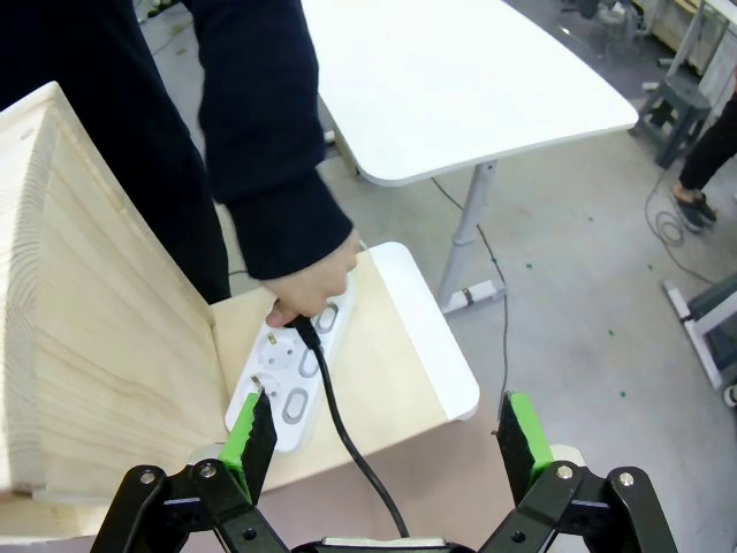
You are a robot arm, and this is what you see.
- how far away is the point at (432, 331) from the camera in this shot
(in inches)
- about 15.9 in
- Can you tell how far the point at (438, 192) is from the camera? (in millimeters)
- about 1693 mm
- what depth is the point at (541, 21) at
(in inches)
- about 101.5 in
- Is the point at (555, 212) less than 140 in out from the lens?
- yes
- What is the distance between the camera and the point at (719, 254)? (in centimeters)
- about 159.3 cm
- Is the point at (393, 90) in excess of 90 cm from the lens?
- no
